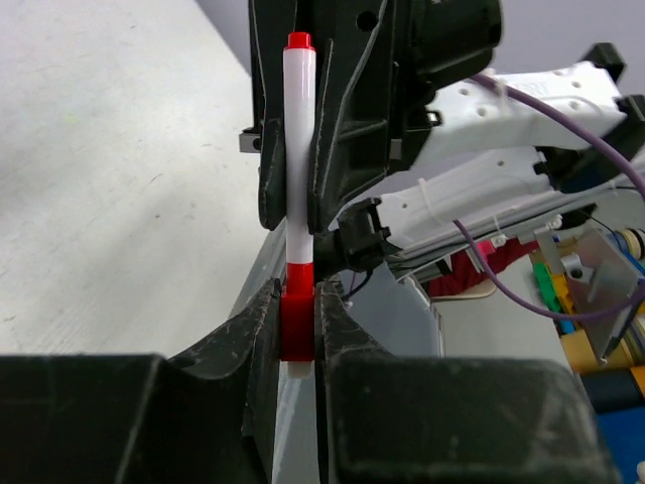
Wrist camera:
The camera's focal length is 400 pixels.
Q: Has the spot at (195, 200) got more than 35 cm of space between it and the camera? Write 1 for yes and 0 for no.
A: 1
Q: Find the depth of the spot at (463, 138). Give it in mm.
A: 324 mm
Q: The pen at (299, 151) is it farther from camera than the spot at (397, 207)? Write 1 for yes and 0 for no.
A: 0
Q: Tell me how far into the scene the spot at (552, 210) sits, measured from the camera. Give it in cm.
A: 77 cm
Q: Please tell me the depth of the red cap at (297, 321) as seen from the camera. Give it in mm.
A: 132 mm
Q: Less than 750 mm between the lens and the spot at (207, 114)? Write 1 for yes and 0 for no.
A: 1
